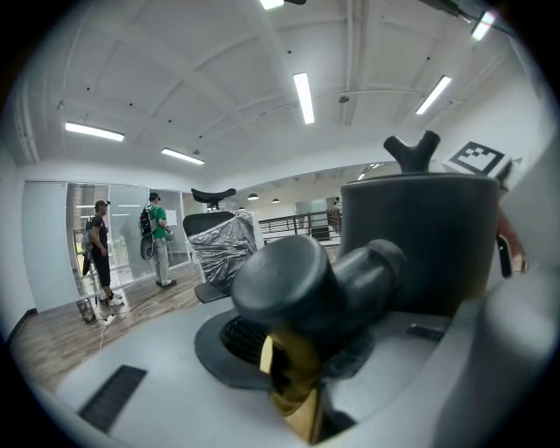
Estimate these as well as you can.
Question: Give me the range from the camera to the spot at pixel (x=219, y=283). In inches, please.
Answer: About 28.5 inches

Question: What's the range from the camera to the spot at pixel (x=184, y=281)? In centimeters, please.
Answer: About 221.5 centimeters

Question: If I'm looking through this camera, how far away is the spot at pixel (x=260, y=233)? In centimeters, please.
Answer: About 109.2 centimeters

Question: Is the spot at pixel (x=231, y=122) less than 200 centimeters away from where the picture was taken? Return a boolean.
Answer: False

